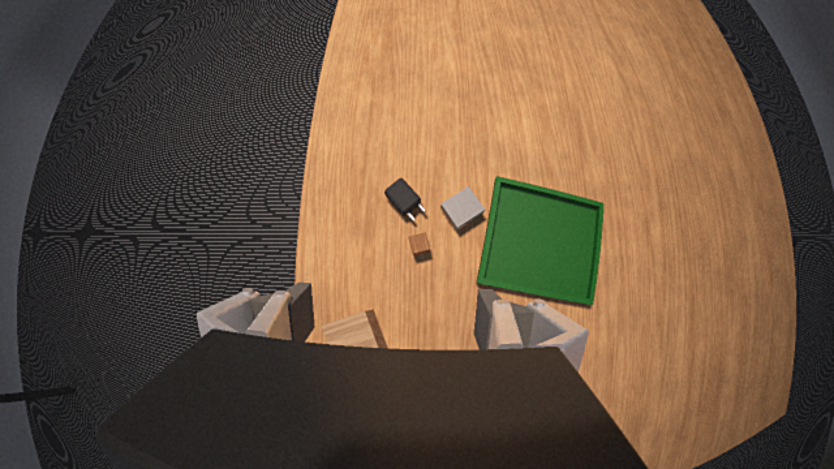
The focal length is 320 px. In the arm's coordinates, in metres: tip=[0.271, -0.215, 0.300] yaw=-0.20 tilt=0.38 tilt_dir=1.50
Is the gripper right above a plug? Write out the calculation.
Plug: at (403, 197)
Where the gripper would land: (419, 301)
Offset right in the picture: about -0.025 m
Offset up in the picture: about 0.139 m
Picture right, in the arm's axes = (cos(yaw), sin(yaw)) = (cos(-0.20), sin(-0.20)) = (0.980, -0.199)
Picture up, in the arm's axes = (-sin(yaw), cos(yaw)) = (0.199, 0.980)
Move = offset right * picture right + offset up * picture up = -0.025 * (0.980, -0.199) + 0.139 * (0.199, 0.980) = (0.003, 0.141) m
New position = tip + move = (0.271, -0.215) + (0.003, 0.141) = (0.274, -0.074) m
Distance to move = sqrt(0.003^2 + 0.141^2) = 0.141 m
Lined up (within 0.02 m)? 0.141 >= 0.02, so no
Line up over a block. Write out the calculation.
Block: at (418, 244)
Where the gripper would land: (419, 301)
Offset right in the picture: about -0.002 m
Offset up in the picture: about 0.075 m
Picture right, in the arm's axes = (cos(yaw), sin(yaw)) = (cos(-0.20), sin(-0.20)) = (0.980, -0.199)
Picture up, in the arm's axes = (-sin(yaw), cos(yaw)) = (0.199, 0.980)
Move = offset right * picture right + offset up * picture up = -0.002 * (0.980, -0.199) + 0.075 * (0.199, 0.980) = (0.013, 0.074) m
New position = tip + move = (0.271, -0.215) + (0.013, 0.074) = (0.284, -0.141) m
Distance to move = sqrt(0.013^2 + 0.074^2) = 0.075 m
Already lined up (within 0.02 m)? 0.075 >= 0.02, so no
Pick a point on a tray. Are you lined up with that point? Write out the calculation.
Tray: at (542, 242)
Where the gripper would land: (419, 301)
Offset right in the picture: about 0.175 m
Offset up in the picture: about 0.083 m
Picture right, in the arm's axes = (cos(yaw), sin(yaw)) = (cos(-0.20), sin(-0.20)) = (0.980, -0.199)
Picture up, in the arm's axes = (-sin(yaw), cos(yaw)) = (0.199, 0.980)
Move = offset right * picture right + offset up * picture up = 0.175 * (0.980, -0.199) + 0.083 * (0.199, 0.980) = (0.188, 0.047) m
New position = tip + move = (0.271, -0.215) + (0.188, 0.047) = (0.459, -0.168) m
Distance to move = sqrt(0.188^2 + 0.047^2) = 0.194 m
Lined up (within 0.02 m)? 0.194 >= 0.02, so no
